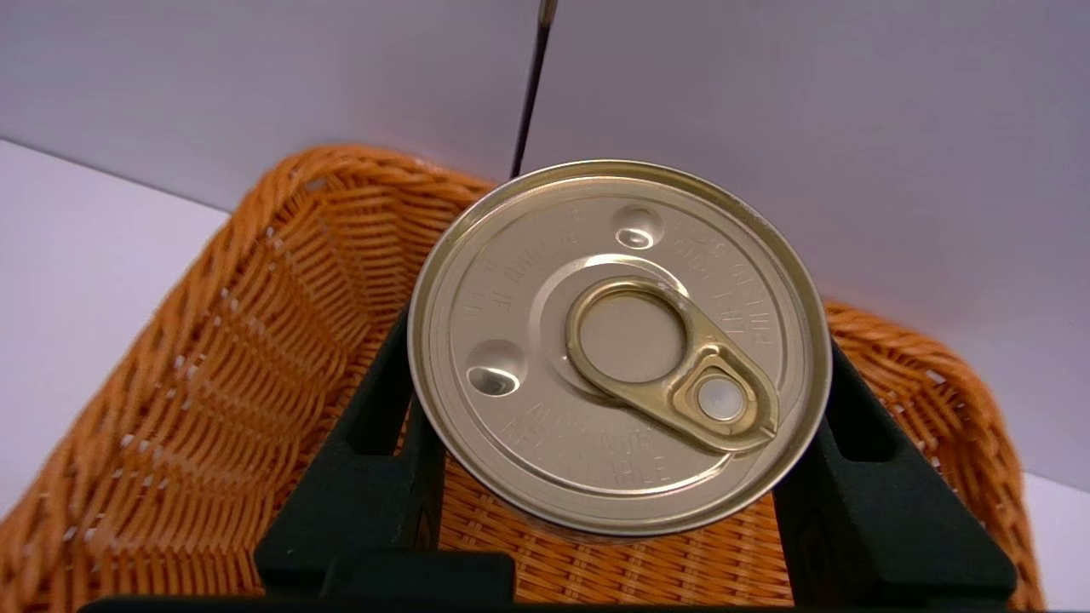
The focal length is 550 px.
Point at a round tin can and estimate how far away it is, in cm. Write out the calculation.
Position in the image: (610, 277)
Edges: (409, 348), (829, 348)
Span in pixels = 829 − 409 = 420 px
True span ≈ 6.7 cm
Distance from the camera = focal length × true span / span in pixels = 550 × 6.7 / 420 = 8.8 cm
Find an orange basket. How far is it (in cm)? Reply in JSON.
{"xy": [146, 509], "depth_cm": 16.4}
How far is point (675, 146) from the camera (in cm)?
18.8
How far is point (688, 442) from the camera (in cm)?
8.1
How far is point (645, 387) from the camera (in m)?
0.08
